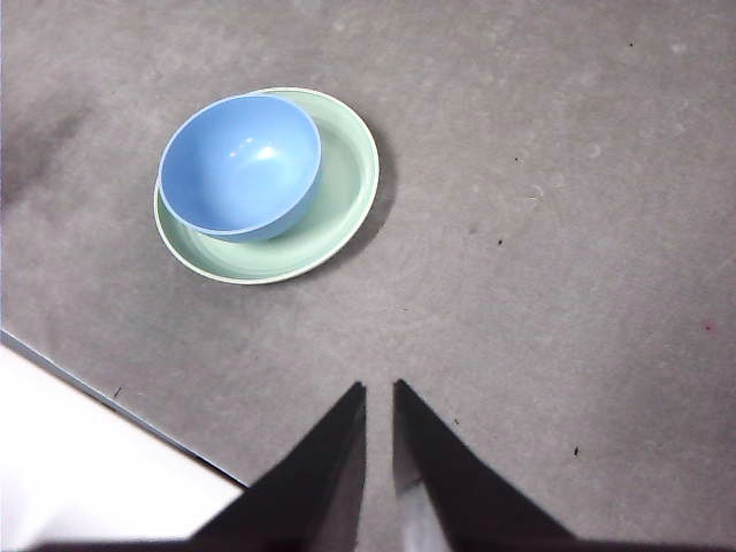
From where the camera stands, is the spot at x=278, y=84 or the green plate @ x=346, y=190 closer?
That's the green plate @ x=346, y=190.

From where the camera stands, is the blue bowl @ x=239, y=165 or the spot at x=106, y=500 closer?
That's the spot at x=106, y=500.

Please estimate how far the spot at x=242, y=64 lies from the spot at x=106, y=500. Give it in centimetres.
About 42.0 centimetres.

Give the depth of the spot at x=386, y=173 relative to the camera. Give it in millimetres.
About 463 millimetres from the camera.

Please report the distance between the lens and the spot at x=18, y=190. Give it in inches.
20.2 inches, roughly.

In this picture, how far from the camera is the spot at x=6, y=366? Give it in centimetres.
The camera is 43.7 centimetres from the spot at x=6, y=366.

